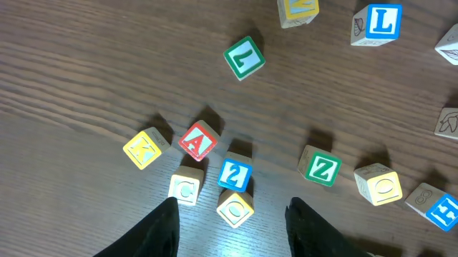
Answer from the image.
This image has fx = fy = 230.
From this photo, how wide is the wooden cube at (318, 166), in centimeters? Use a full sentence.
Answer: Side to side, the width of the wooden cube at (318, 166) is about 3.8cm.
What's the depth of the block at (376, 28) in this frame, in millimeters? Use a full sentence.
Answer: The camera is separated from the block at (376, 28) by 209mm.
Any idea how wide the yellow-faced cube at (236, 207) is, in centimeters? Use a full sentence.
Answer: The real-world width of the yellow-faced cube at (236, 207) is close to 3.6cm.
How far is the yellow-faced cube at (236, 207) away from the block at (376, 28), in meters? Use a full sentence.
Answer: The 3D distance between the yellow-faced cube at (236, 207) and the block at (376, 28) comes to 0.215m.
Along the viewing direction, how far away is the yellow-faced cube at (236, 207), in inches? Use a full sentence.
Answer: From the viewpoint of this photo, the yellow-faced cube at (236, 207) is 9.4in away.
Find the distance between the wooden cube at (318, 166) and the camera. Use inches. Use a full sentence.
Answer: In camera coordinates, the wooden cube at (318, 166) has a depth of 9.0in.
